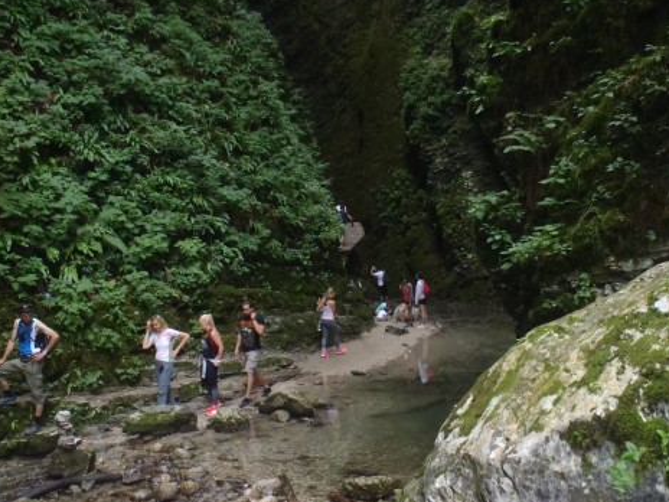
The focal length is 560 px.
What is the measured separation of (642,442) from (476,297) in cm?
1500

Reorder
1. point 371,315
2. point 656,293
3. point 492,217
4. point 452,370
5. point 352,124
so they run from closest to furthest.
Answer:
point 656,293 → point 492,217 → point 452,370 → point 371,315 → point 352,124

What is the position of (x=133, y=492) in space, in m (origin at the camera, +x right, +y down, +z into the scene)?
(-2.28, 2.74, 6.40)

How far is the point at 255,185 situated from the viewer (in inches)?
611

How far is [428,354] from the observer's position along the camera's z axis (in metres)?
13.1

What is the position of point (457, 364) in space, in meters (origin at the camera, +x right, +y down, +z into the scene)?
(2.62, 2.41, 11.91)

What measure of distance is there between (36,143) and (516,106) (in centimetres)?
960

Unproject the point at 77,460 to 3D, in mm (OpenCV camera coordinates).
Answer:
(-3149, 2567, 6921)

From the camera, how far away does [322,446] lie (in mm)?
7660

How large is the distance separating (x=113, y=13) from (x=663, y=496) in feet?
58.4

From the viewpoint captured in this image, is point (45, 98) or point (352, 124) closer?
point (45, 98)

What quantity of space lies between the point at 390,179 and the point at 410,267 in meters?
3.42

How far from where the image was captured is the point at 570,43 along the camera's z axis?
692 cm

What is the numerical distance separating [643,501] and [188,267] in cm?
1061

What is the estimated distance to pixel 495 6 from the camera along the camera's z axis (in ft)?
39.7

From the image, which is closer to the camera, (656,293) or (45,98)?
(656,293)

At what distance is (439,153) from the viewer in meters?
18.3

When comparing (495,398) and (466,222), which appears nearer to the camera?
(495,398)

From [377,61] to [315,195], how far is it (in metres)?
7.84

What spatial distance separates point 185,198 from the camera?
13538 millimetres

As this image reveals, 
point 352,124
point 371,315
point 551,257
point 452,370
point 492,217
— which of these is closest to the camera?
point 551,257

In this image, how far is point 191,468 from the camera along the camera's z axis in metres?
7.01

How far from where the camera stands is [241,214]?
14.5 m
